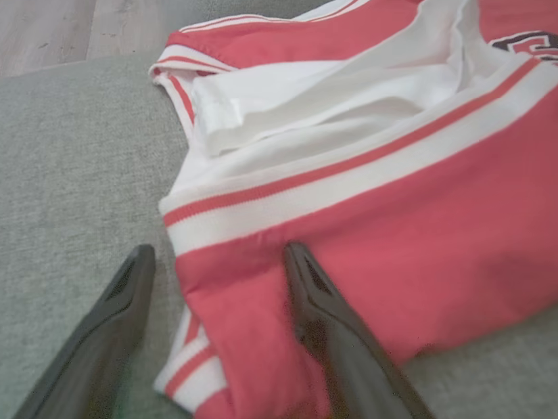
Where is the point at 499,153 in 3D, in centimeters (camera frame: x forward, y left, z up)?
(11.6, -6.8, 1.7)

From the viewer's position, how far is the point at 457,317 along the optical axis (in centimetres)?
8.6

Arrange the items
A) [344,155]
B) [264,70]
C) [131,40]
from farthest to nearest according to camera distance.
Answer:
[131,40] > [264,70] > [344,155]

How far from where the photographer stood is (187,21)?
0.408 m

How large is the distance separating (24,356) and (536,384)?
0.411 ft

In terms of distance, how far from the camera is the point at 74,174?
0.381 feet

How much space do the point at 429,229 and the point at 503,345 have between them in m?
0.034

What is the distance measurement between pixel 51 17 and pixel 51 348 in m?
1.423

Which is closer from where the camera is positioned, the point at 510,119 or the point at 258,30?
the point at 510,119

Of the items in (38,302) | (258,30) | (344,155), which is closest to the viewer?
(38,302)

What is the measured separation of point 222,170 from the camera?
0.329 feet

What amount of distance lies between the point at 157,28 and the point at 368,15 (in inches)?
39.03

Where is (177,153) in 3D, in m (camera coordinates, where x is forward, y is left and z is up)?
(0.125, 0.039, 0.022)

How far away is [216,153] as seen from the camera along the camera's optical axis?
107mm

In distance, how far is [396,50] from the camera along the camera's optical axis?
12.7 cm

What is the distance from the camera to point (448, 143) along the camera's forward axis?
11.4 cm

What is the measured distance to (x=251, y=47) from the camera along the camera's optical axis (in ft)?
0.597

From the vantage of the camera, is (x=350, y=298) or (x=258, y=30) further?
(x=258, y=30)

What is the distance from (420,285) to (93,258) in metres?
0.093

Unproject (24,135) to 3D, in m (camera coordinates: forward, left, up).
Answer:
(0.133, 0.115, 0.035)

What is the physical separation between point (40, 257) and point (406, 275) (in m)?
0.108

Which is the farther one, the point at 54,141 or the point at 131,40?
the point at 131,40

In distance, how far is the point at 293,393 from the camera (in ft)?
0.239
